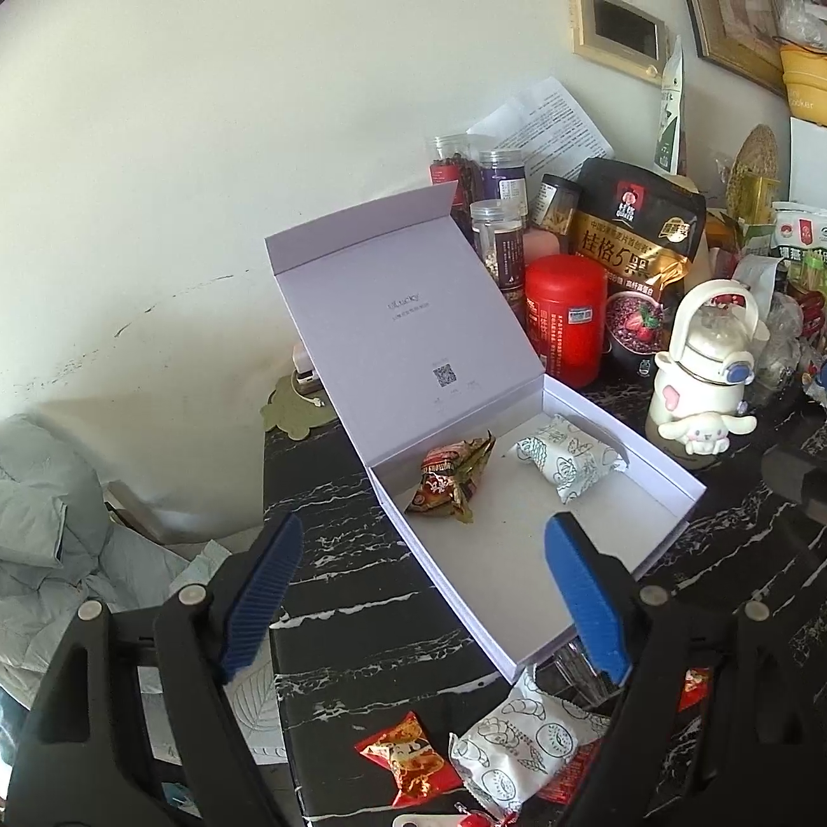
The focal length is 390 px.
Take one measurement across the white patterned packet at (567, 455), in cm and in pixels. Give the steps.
Actual size ≈ 5.9 cm
Opposite edges: (545, 479), (588, 434)
Size in pixels = √((588 − 545)² + (479 − 434)²) = 62 px
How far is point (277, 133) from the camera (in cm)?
39.6
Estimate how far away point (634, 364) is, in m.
0.46
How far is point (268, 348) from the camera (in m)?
0.58
